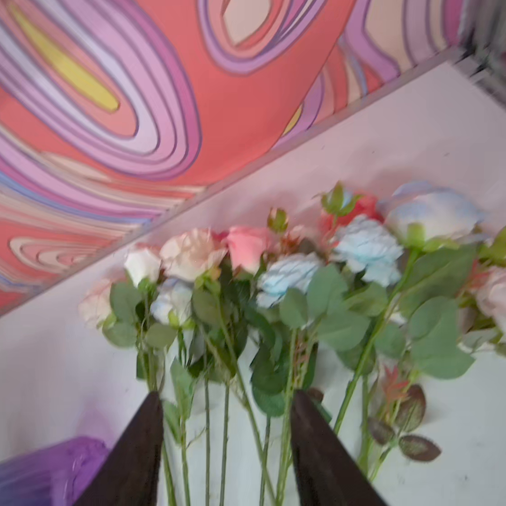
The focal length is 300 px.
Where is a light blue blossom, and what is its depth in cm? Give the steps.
Pixel: (290, 272)
Edge pixels: (260, 289), (322, 262)
Size in the image = √((322 − 260)² + (289 − 262)²) = 68 px
Physical size ≈ 6.3 cm
Distance = focal length × physical size ÷ size in the image = 300 × 6.3 ÷ 68 = 27.8 cm
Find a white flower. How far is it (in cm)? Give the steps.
Pixel: (190, 253)
Edge pixels: (164, 272), (213, 238)
Size in the image = √((213 − 164)² + (272 − 238)²) = 60 px
Physical size ≈ 6.9 cm
Distance = focal length × physical size ÷ size in the image = 300 × 6.9 ÷ 60 = 34.5 cm
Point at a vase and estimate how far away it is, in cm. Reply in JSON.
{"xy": [45, 486], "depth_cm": 40.3}
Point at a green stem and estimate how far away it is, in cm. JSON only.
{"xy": [414, 252], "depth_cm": 27.9}
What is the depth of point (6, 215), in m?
0.487
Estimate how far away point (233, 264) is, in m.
0.348
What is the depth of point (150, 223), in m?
0.555
